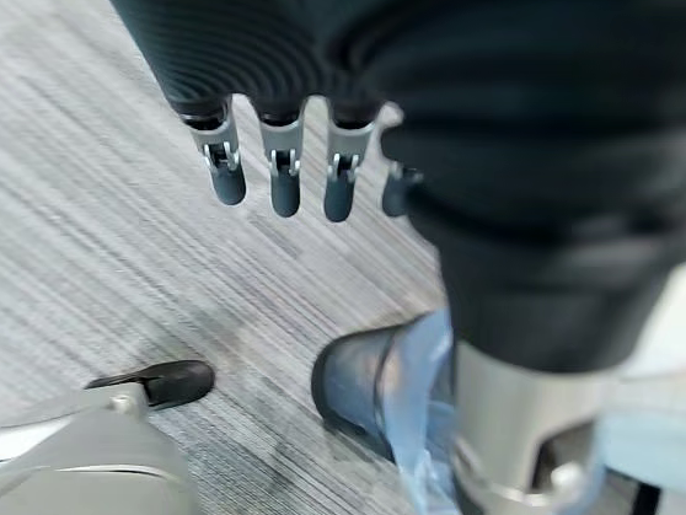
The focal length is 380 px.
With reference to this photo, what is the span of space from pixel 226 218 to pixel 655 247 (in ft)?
2.042

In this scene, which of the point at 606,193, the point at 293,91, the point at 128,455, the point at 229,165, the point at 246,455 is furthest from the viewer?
the point at 246,455

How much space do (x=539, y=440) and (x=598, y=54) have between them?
0.202ft

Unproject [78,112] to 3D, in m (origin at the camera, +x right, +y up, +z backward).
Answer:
(-0.391, 0.214, -0.579)

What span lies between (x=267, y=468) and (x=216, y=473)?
7.4cm

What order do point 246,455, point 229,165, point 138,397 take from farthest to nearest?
point 246,455
point 138,397
point 229,165

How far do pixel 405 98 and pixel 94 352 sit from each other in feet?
2.022

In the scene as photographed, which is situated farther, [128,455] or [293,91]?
[128,455]

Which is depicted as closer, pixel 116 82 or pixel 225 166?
pixel 225 166

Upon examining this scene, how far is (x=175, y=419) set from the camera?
55.7 centimetres

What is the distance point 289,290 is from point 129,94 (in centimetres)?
39.2

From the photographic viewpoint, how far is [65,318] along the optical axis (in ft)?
1.754

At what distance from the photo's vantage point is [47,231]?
544 millimetres

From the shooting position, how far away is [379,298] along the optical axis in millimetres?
696

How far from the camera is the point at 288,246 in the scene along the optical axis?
654 mm

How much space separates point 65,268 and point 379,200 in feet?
1.667

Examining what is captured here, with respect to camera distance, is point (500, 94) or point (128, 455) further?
point (128, 455)

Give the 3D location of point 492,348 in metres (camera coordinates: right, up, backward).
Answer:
(0.026, -0.016, -0.066)

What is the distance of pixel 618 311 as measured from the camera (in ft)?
0.180

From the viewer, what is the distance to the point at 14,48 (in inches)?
22.19

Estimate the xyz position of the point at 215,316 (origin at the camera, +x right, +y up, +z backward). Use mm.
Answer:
(-198, -92, -597)

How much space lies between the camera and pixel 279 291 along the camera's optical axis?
2.088 feet

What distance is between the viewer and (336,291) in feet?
2.196
